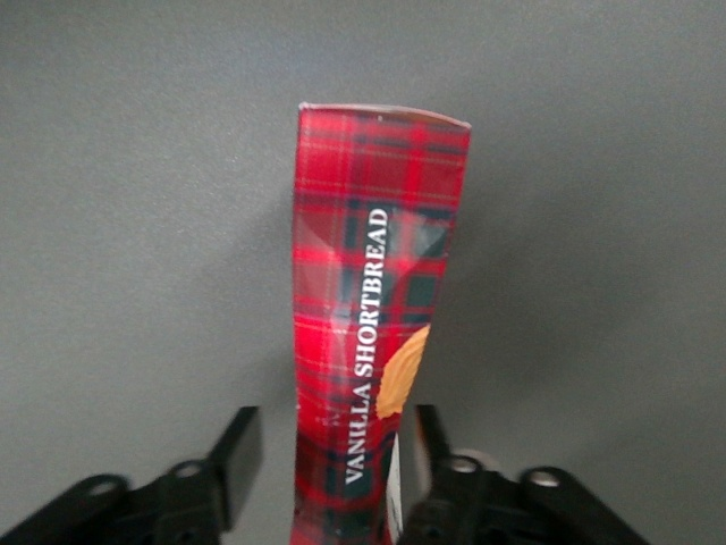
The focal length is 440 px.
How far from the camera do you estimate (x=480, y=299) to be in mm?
214

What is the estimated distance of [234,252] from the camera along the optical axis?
0.20 m

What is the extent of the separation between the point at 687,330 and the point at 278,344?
20.7 centimetres

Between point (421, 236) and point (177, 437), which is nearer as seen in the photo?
point (421, 236)

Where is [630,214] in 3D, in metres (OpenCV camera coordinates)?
(0.126, -0.031, 0.209)

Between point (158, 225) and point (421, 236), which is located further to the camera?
point (158, 225)

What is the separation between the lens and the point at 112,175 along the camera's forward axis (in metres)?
0.19

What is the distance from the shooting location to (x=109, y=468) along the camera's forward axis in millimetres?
222

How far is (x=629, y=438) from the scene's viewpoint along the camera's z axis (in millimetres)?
234

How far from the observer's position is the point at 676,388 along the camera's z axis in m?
0.23

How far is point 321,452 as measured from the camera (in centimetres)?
12.5

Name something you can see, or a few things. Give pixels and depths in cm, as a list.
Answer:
- plaid box [376, 295]: 11.1 cm

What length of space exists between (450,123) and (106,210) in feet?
0.54

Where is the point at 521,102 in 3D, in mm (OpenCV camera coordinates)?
(69, -79, 196)

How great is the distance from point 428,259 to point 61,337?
0.19 meters

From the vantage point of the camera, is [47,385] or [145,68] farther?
[47,385]

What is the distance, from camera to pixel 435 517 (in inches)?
3.51

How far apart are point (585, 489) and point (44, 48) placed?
244 millimetres
